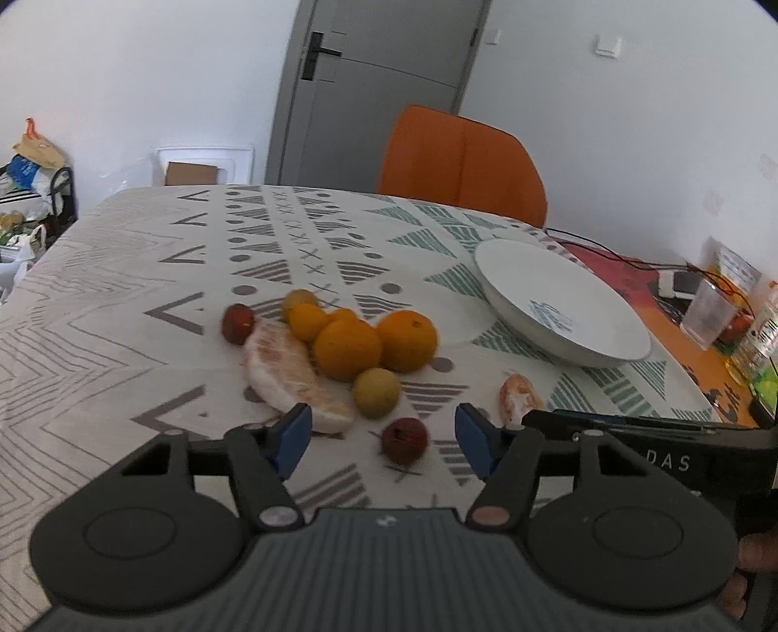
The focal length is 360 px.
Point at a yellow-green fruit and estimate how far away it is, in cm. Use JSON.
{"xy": [376, 392], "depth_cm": 19.3}
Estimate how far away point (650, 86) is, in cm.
67.0
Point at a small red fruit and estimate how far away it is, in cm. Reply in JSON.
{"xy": [238, 324], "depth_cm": 20.9}
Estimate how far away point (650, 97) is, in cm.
68.1
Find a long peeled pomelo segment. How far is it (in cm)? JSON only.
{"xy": [287, 370], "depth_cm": 19.3}
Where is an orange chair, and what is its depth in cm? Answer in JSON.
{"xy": [462, 161], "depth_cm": 82.3}
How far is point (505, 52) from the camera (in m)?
1.222
